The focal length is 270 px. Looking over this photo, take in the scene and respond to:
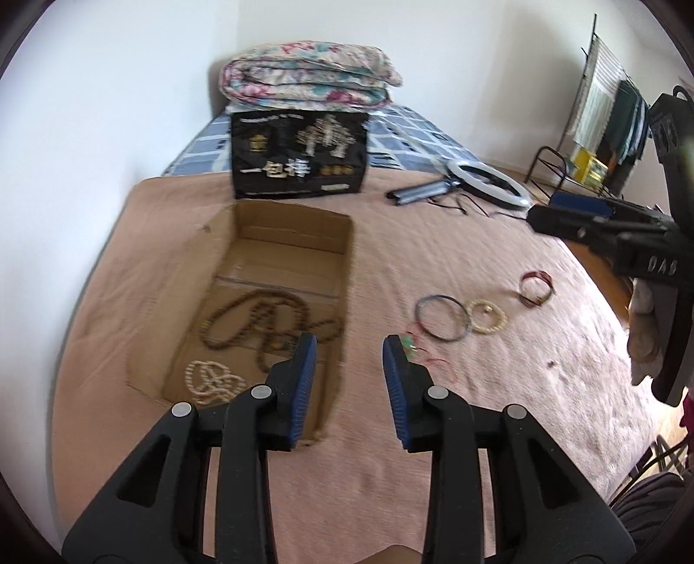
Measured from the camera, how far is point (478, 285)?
356 mm

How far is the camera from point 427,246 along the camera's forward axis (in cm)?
40.2

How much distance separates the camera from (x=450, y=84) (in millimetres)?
1305

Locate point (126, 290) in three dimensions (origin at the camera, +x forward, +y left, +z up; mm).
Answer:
(262, 291, -21)

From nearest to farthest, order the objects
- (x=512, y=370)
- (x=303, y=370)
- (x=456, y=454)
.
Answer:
(x=456, y=454) < (x=303, y=370) < (x=512, y=370)

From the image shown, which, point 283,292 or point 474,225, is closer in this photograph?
point 283,292

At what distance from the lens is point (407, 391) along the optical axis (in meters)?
0.08

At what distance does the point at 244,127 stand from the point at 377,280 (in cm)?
30.3

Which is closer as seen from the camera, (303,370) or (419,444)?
(419,444)

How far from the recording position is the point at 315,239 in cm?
34.7

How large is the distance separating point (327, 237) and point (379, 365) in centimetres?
17.3

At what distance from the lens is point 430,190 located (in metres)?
0.51

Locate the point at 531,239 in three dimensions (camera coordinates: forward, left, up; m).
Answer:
(0.479, -0.396, 0.075)

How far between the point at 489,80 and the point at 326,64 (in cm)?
125.8

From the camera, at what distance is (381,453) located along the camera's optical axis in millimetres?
197

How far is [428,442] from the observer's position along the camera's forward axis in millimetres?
61

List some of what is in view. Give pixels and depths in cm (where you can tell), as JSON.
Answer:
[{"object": "bed", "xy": [390, 492], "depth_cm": 17.1}, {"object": "brown bead necklace", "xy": [265, 323]}]

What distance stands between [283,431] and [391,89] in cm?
123.0
